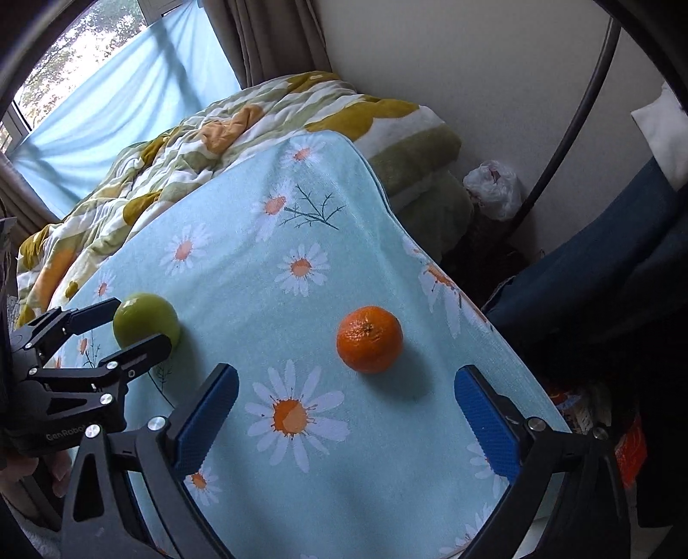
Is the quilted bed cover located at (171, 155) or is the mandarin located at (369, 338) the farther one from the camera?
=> the quilted bed cover
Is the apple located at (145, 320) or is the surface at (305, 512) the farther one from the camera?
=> the apple located at (145, 320)
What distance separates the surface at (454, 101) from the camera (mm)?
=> 508 millimetres
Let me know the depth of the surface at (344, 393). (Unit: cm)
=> 14.7 centimetres
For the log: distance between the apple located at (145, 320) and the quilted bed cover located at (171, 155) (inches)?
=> 34.1 inches
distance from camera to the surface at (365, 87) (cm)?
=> 80.5 centimetres
